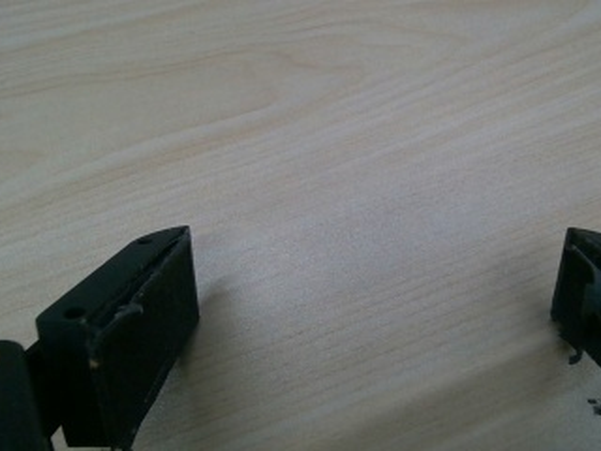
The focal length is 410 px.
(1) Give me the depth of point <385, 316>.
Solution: 10.0 cm
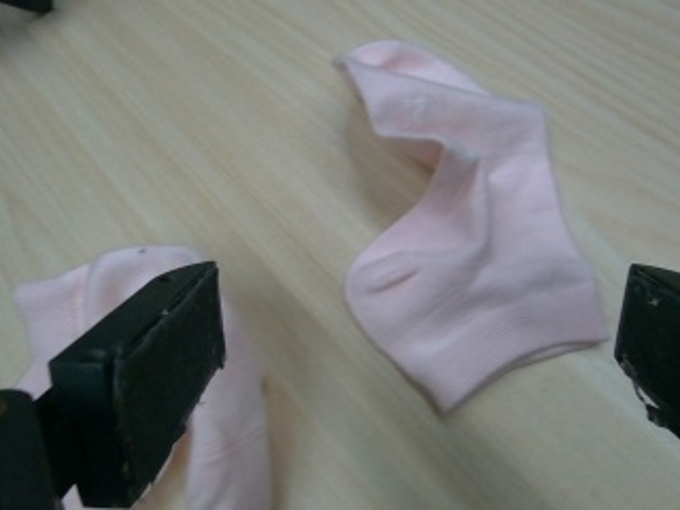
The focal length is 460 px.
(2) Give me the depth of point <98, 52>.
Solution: 25.1 cm
